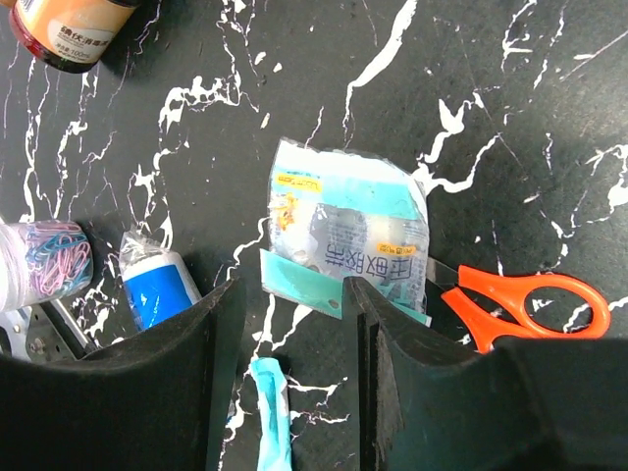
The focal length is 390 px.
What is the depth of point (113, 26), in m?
0.21
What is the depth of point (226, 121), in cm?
19.4
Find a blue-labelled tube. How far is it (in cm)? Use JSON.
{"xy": [158, 285], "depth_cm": 20.0}
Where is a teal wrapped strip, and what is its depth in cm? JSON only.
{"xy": [270, 413], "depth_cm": 19.9}
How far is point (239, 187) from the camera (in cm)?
19.5
